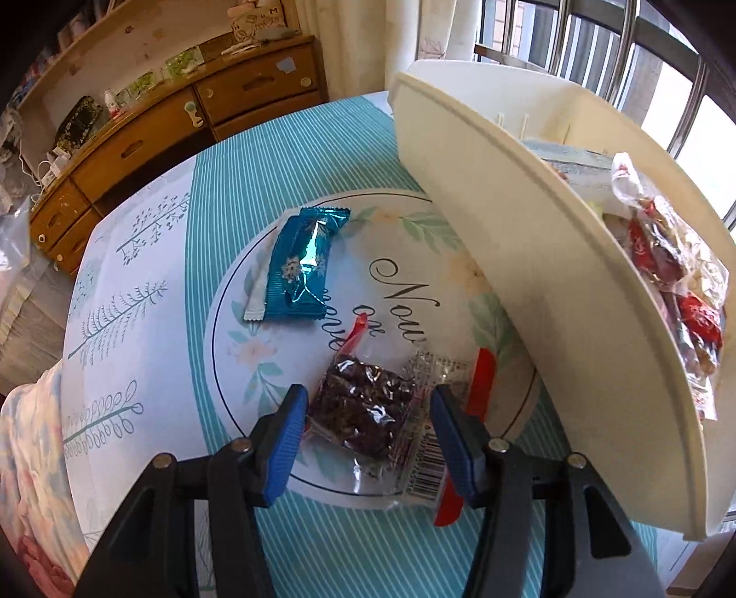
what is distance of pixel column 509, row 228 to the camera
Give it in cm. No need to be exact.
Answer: 11
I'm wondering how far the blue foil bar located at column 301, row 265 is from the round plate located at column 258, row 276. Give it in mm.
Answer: 38
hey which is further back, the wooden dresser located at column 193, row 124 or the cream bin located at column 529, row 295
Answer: wooden dresser
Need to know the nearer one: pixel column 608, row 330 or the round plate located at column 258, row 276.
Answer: pixel column 608, row 330
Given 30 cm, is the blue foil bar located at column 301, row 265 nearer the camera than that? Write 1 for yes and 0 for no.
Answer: 1
